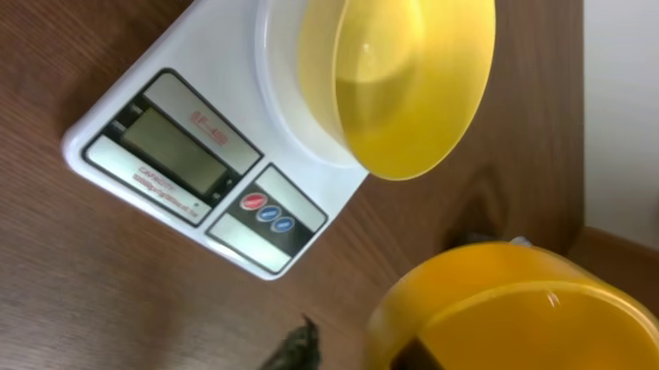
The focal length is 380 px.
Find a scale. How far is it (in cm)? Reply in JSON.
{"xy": [186, 143], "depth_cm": 19.0}
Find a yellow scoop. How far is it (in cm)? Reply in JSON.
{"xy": [396, 53], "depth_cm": 23.2}
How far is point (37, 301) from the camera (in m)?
0.186
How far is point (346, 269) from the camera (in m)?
0.343
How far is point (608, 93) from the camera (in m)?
0.563
